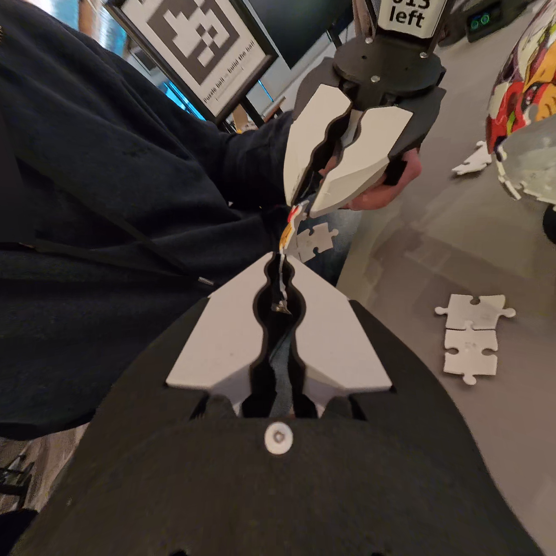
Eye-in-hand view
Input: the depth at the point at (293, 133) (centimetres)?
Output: 14.9 centimetres
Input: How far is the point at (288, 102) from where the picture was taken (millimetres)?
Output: 4150 millimetres
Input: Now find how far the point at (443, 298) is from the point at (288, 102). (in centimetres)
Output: 506.6 centimetres
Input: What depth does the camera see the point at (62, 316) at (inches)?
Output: 7.8 inches
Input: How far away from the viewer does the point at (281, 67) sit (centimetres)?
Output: 379.7 centimetres
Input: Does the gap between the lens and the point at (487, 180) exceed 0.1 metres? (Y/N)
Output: Y
